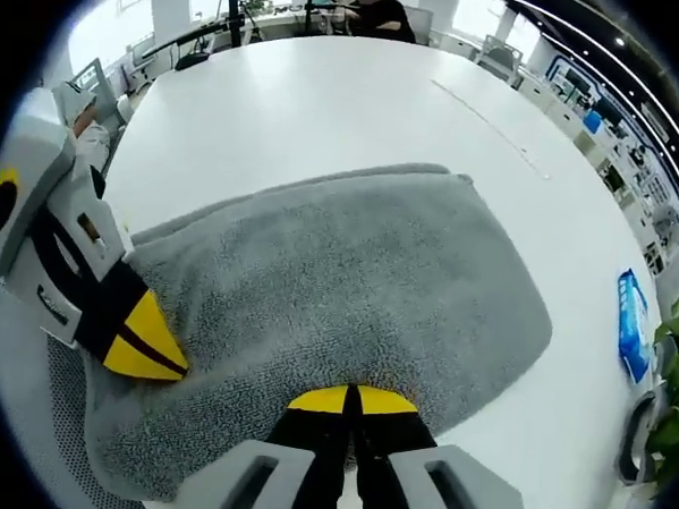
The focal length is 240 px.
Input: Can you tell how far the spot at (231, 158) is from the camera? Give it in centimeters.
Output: 19.0
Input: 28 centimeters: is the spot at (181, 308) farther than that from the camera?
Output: no
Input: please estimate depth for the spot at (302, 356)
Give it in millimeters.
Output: 110
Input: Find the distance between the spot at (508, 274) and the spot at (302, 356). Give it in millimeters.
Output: 154
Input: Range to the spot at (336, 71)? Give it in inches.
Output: 12.7
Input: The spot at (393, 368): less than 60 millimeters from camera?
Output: no
